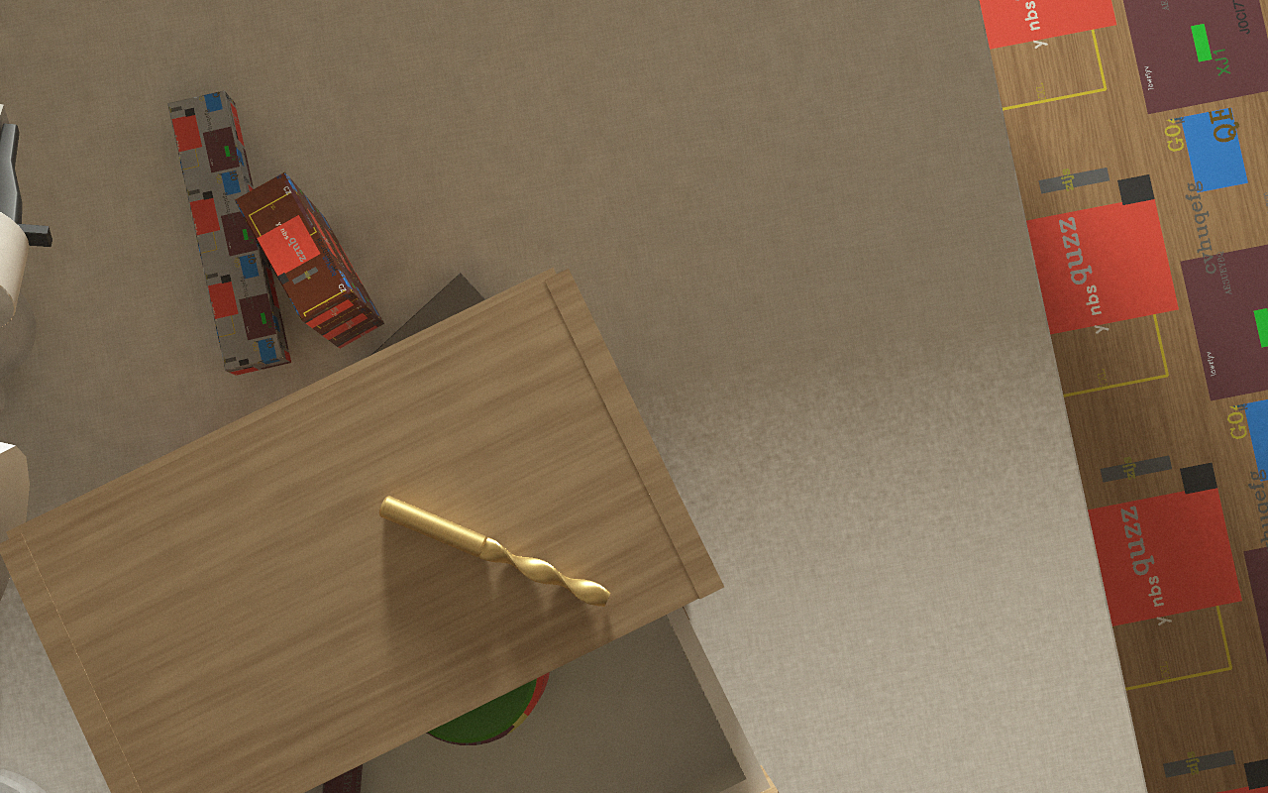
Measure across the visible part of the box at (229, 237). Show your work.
Physical size ≈ 21.0 cm
Edge pixels: (199, 96), (258, 369)
Apparent size = √((258 - 199)² + (369 - 96)²) = 279 px
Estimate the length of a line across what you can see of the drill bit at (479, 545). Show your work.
Physical size ≈ 10.5 cm
Edge pixels: (381, 504), (607, 599)
Apparent size = √((607 - 381)² + (599 - 504)²) = 245 px
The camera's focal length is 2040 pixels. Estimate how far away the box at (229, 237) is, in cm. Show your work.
Distance = focal length × physical size / apparent size = 2040 × 21.0 / 279 = 153.5 cm
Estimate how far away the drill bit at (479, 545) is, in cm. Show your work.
Distance = focal length × physical size / apparent size = 2040 × 10.5 / 245 = 87.4 cm
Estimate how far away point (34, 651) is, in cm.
154.3
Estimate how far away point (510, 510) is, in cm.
88.6
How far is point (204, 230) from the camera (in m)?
1.527
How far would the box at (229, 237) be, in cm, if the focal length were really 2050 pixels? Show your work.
Distance = focal length × physical size / apparent size = 2050 × 21.0 / 279 = 154.3 cm
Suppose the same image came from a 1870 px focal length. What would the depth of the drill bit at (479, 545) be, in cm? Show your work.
Distance = focal length × physical size / apparent size = 1870 × 10.5 / 245 = 80.1 cm
